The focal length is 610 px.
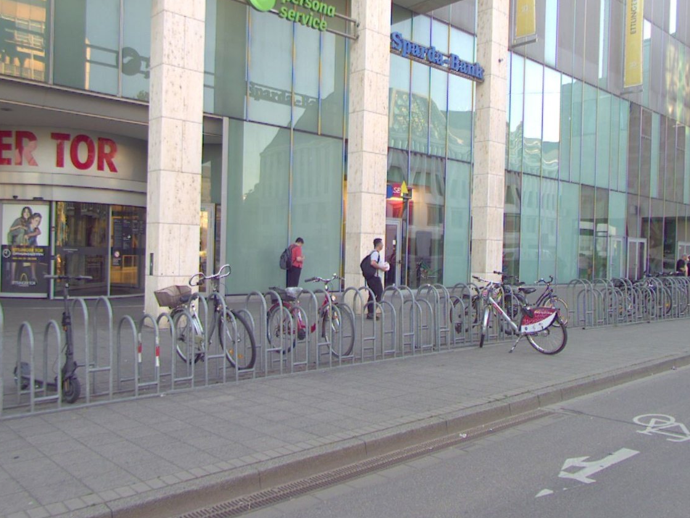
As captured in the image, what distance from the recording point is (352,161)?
1437cm

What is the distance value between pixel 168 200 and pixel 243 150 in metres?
5.28

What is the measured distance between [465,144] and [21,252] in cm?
1505

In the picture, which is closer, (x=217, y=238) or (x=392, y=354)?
(x=392, y=354)

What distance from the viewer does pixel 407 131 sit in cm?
2014

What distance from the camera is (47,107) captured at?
1283cm

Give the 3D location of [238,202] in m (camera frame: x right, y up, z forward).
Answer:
(-2.78, 1.43, 15.69)

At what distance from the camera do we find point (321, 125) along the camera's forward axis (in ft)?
57.7

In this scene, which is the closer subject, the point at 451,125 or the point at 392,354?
the point at 392,354

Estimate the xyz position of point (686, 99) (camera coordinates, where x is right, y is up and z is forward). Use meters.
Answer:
(19.61, 8.90, 36.83)

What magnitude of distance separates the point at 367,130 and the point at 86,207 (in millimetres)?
9653

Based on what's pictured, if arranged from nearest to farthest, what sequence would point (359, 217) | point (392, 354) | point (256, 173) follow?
1. point (392, 354)
2. point (359, 217)
3. point (256, 173)

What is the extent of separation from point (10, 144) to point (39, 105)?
233cm

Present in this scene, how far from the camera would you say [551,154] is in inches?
1046

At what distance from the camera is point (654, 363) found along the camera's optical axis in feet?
27.7

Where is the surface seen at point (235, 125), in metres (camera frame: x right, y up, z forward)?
(-2.82, 3.31, 15.51)

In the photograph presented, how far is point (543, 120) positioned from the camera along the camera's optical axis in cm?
2602

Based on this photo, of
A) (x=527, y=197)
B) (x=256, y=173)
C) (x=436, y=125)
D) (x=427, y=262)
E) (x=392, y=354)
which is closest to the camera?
(x=392, y=354)

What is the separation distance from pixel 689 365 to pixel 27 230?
46.5 feet

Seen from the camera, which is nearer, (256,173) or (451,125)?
(256,173)

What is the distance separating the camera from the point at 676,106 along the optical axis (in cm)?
3599

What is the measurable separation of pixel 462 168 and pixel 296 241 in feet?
27.8

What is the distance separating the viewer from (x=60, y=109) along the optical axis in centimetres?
1300
